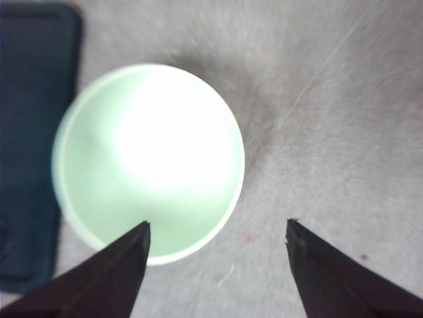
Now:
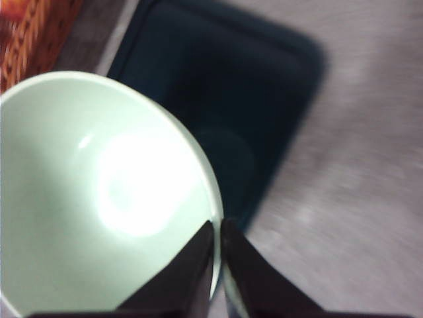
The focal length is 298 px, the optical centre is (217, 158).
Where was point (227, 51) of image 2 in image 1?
[9, 34]
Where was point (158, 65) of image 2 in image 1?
out of view
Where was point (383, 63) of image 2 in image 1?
out of view
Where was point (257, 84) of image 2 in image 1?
[37, 48]
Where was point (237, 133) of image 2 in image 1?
[35, 91]
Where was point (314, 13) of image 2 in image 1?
out of view
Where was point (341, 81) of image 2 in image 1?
[96, 23]
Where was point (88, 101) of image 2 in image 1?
out of view
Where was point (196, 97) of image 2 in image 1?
out of view
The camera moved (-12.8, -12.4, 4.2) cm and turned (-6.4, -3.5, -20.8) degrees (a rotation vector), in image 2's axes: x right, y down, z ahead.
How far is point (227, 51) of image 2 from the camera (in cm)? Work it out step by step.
Match in image 1: (9, 34)
Lens distortion: small
With the camera's turn undone = (9, 34) rotated by (6.4, 3.5, 20.8) degrees = (86, -68)
Parallax in x = 86 - 227 = -141 px
Pixels from centre = 86 - 217 = -131 px
Depth = (focal length * move right - pixels from centre * move ahead) / parallax = (298 * (-12.8) - (-131) * 4.2) / (-141) = (-3814.4 - (-550.2)) / (-141) = -3264.2 / (-141) = 23.2 cm
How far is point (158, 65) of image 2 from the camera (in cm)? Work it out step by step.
Match in image 1: out of view, so can't triangulate
Depth by eye: about 24.4 cm
